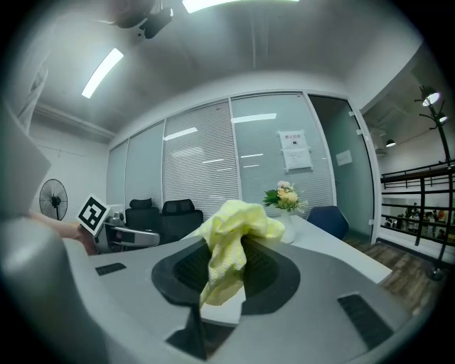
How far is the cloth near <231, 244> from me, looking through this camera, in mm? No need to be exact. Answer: 91
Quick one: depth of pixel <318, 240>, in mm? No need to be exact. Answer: 445
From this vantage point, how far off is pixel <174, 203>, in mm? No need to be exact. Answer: 1150
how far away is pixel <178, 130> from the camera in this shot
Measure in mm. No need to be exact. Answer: 1472
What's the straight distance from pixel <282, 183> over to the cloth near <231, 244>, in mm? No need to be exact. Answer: 626
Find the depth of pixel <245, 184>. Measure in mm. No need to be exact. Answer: 1203
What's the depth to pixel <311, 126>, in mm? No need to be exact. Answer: 1076
